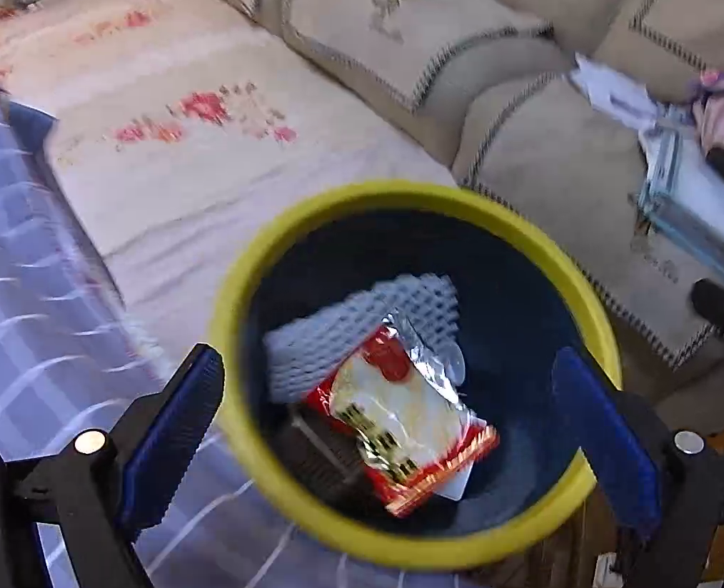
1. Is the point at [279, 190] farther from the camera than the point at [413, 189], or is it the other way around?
The point at [279, 190]
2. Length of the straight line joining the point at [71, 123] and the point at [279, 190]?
63.2 centimeters
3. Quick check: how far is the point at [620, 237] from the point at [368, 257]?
60.8 centimeters
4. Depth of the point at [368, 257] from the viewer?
30.5 centimeters
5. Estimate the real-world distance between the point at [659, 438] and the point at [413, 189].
23.7 centimeters
